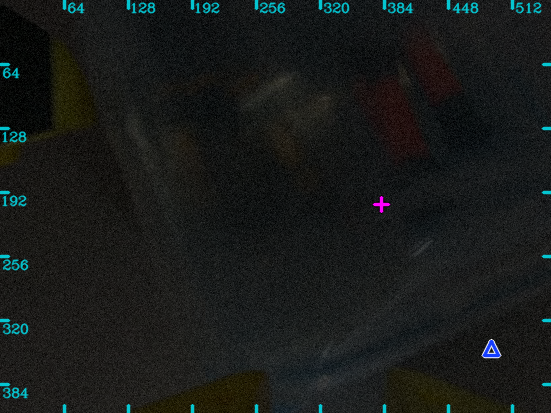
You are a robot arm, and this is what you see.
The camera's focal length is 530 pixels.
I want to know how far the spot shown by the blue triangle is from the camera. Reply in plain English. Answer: The spot shown by the blue triangle sits 240 mm from the camera.
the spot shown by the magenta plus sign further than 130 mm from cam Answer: yes
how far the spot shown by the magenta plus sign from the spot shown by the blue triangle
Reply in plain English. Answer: Measured in 3D, the distance from the spot shown by the magenta plus sign to the spot shown by the blue triangle is 88 mm.
